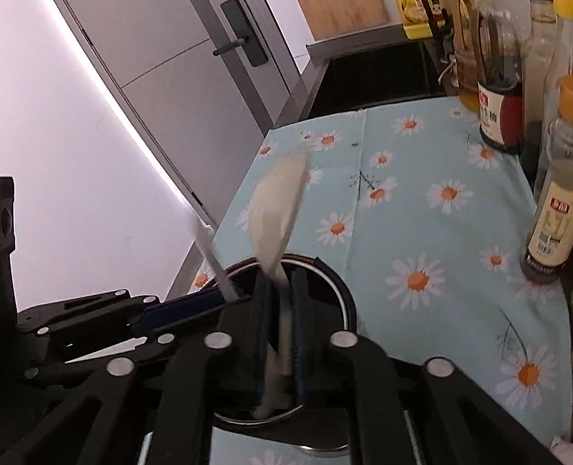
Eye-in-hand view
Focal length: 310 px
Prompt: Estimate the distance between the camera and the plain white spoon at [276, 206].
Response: 12.4 cm

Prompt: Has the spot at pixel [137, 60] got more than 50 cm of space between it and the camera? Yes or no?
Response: Yes

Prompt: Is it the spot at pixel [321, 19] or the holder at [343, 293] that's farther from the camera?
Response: The spot at pixel [321, 19]

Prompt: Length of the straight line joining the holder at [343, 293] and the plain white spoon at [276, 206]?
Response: 6.2 cm

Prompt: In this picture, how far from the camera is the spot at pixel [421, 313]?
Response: 28.5 cm

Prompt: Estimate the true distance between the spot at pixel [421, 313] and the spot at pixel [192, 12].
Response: 120.6 cm

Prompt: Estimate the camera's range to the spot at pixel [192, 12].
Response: 92.2 cm

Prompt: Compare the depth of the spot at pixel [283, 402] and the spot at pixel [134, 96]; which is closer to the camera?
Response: The spot at pixel [283, 402]

